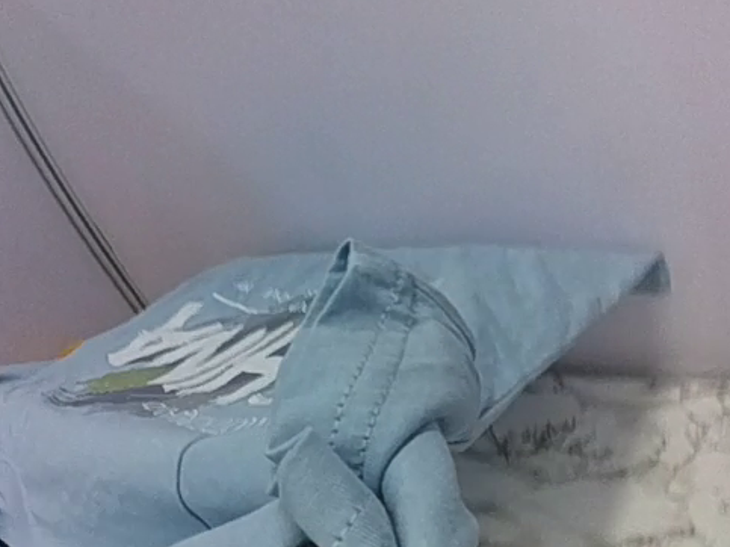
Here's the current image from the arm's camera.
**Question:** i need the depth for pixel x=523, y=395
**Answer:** ~57.4 centimetres

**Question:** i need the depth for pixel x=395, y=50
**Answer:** ~43.2 centimetres

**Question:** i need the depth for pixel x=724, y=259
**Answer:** ~40.7 centimetres

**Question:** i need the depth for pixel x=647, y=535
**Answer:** ~38.4 centimetres

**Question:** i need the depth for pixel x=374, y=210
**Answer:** ~56.7 centimetres

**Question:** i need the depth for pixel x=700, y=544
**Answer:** ~35.3 centimetres

